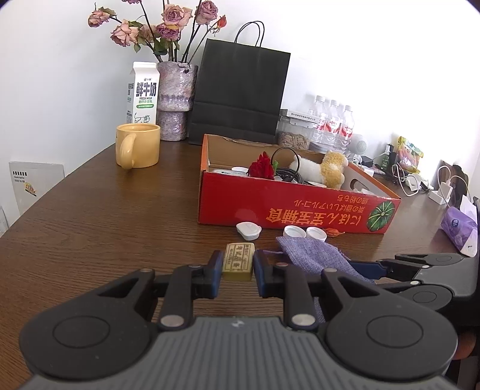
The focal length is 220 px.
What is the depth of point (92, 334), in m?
0.04
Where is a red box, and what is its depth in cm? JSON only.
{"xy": [287, 210], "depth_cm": 28.2}
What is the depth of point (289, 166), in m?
0.48
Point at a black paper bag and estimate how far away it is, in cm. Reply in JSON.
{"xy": [240, 93], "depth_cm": 59.2}
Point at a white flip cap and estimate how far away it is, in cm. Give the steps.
Pixel: (248, 230)
Edge pixels: (236, 225), (258, 236)
Size in pixels = sqrt((258 - 236)^2 + (236 - 225)^2) = 25 px
True size: about 3.1 cm
Distance from the camera = focal length * true size / size in pixels = 220 * 3.1 / 25 = 27.3 cm
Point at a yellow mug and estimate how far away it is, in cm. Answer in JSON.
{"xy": [138, 145], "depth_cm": 38.6}
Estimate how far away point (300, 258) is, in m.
0.22
